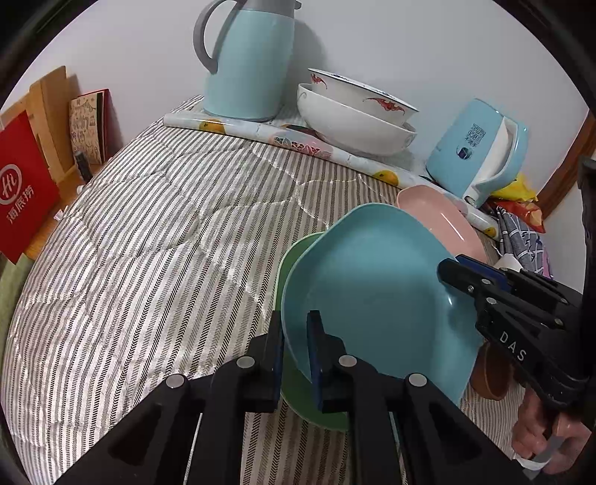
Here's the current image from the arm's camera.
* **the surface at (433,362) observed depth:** 0.13m.
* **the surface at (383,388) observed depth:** 0.07m.
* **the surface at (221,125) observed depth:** 0.26m.
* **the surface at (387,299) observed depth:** 0.16m.
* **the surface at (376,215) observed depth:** 0.16m.
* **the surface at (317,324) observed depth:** 0.10m.
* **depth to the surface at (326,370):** 0.07m.
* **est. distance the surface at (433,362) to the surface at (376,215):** 0.12m.
